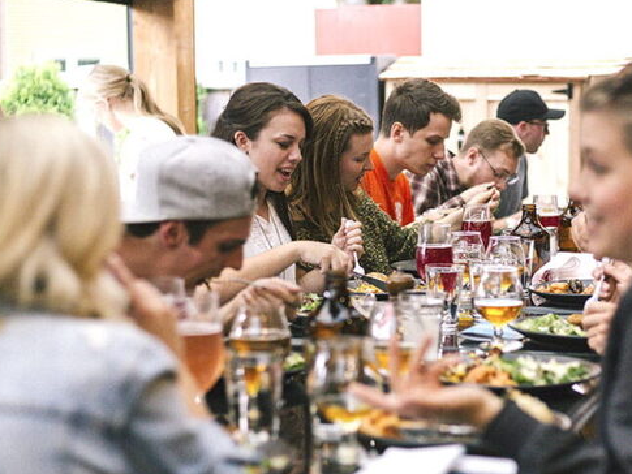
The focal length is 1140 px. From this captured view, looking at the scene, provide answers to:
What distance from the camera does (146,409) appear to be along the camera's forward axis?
126 centimetres

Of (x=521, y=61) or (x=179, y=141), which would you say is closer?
(x=179, y=141)

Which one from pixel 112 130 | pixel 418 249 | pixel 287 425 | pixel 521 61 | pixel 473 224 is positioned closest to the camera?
pixel 287 425

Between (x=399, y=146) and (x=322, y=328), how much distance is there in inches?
136

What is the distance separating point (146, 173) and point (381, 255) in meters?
2.45

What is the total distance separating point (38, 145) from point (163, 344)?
45cm

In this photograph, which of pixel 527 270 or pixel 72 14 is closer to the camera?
pixel 527 270

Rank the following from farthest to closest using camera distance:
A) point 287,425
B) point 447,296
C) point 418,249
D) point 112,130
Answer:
point 112,130 → point 418,249 → point 447,296 → point 287,425

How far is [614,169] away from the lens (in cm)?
162

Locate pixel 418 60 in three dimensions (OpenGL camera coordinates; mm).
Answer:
(904, 1551, -9974)

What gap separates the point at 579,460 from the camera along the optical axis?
5.13ft

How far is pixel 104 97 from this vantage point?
5963mm

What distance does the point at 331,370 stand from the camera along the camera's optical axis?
1782 mm

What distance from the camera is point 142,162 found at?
226 cm

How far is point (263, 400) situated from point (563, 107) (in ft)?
25.5

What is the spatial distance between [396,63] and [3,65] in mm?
4280

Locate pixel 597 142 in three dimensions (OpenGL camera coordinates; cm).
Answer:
(41, 14, -164)

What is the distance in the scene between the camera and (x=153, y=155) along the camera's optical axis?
2227 millimetres

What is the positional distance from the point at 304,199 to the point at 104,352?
9.74ft

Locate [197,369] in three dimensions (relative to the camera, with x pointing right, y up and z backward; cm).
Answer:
(-20, -22, -190)

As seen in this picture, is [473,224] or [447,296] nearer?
[447,296]

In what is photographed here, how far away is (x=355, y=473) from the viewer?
5.64 ft

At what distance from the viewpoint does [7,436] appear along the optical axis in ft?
4.03
